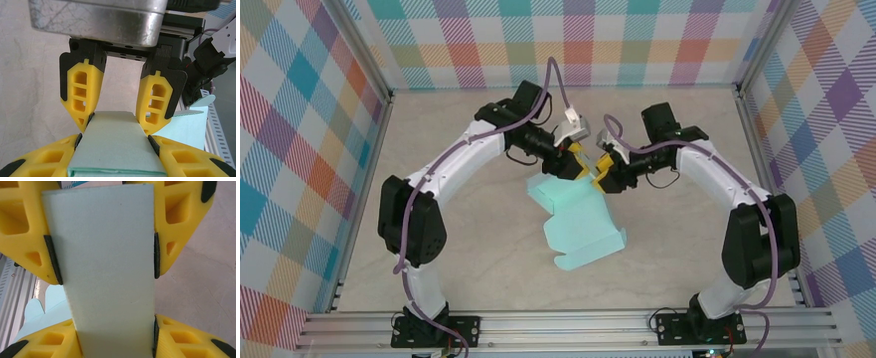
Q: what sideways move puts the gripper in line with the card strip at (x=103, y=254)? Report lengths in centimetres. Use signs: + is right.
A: -0.7
